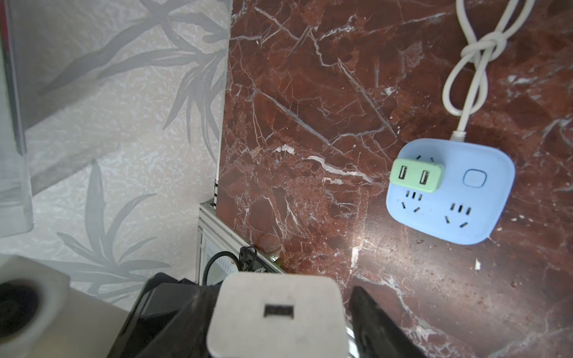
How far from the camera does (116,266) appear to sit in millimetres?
524

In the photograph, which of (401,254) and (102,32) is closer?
(401,254)

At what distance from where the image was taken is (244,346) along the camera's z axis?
0.249 ft

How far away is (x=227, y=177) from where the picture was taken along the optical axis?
0.53 meters

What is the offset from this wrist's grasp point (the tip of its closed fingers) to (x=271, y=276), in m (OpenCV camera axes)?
(-0.003, -0.008, 0.001)

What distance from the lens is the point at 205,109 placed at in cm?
56.3

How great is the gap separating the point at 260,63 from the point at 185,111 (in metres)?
0.24

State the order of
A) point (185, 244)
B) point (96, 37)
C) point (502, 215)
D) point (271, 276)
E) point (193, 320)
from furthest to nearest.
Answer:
point (185, 244) → point (96, 37) → point (502, 215) → point (271, 276) → point (193, 320)

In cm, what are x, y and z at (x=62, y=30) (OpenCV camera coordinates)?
(-36.6, -23.8, 34.1)

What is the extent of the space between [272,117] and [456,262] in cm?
35.0

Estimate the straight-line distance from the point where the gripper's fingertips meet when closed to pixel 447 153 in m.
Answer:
0.23

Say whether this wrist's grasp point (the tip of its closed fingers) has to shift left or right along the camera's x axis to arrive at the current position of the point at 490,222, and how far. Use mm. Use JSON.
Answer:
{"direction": "right", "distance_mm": 208}

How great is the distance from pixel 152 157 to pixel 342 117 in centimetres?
45.8

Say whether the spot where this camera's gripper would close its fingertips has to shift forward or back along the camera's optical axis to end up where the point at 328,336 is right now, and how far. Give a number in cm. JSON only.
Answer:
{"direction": "back", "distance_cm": 1.7}

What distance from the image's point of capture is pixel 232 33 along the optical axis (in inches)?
17.92

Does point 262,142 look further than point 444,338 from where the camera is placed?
Yes

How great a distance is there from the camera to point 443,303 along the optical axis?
0.25 metres

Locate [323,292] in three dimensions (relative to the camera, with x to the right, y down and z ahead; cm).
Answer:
(2.0, 4.7, 9.0)

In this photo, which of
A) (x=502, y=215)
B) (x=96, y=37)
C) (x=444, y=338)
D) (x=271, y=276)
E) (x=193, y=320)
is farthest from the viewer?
(x=96, y=37)

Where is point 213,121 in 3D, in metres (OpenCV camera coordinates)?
(-0.193, -0.162, 0.590)

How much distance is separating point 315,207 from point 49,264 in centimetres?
56.6

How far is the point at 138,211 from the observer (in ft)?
1.71

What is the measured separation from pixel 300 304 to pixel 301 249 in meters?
0.32

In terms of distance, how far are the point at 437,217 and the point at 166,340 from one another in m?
0.27

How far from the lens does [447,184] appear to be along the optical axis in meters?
0.21

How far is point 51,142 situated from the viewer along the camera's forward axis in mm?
372

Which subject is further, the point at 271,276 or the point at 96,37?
the point at 96,37
